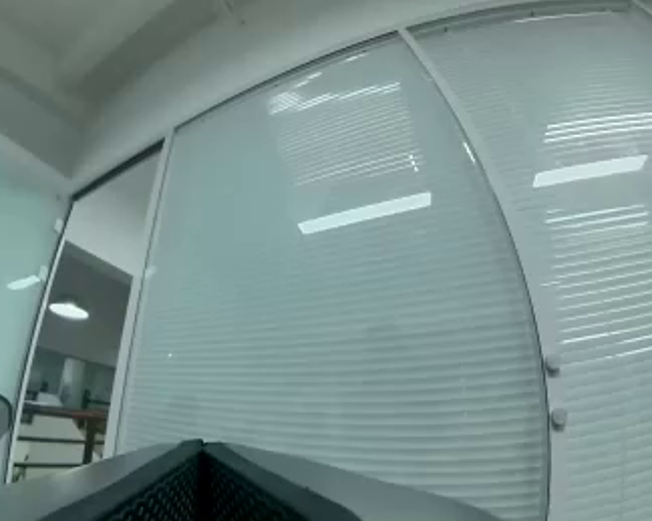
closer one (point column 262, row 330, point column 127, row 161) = point column 262, row 330
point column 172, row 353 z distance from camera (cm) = 78.9
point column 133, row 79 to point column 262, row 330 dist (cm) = 242.8
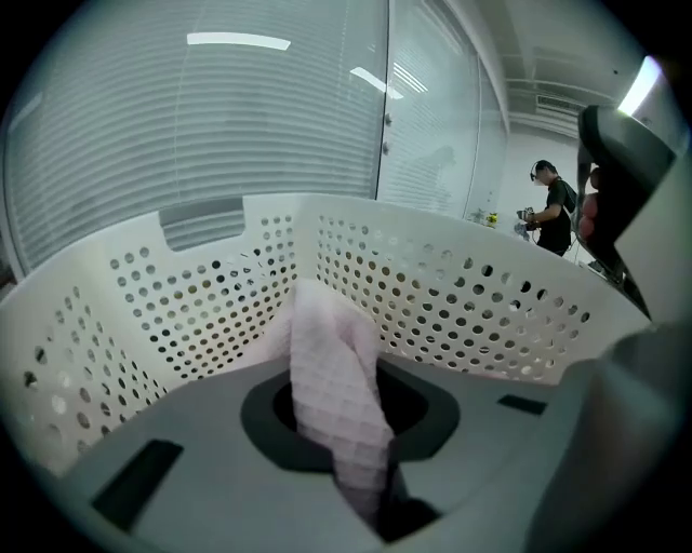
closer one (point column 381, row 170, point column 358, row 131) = point column 358, row 131
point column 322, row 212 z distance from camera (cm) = 19.1
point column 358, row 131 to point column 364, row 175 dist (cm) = 13.8
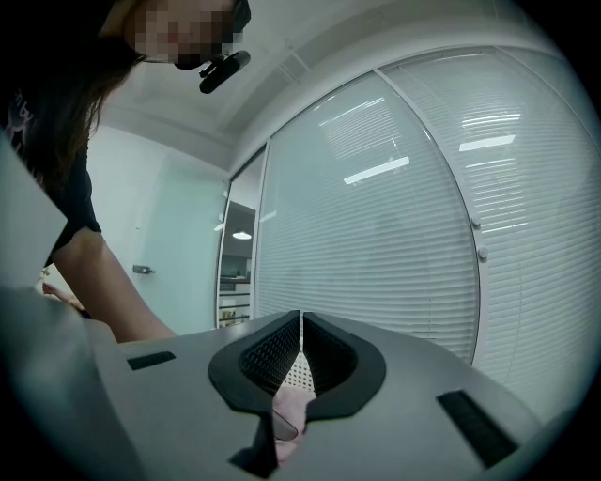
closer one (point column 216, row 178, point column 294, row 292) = point column 294, row 292
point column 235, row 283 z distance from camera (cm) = 205.6
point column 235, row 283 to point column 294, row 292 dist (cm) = 173.5
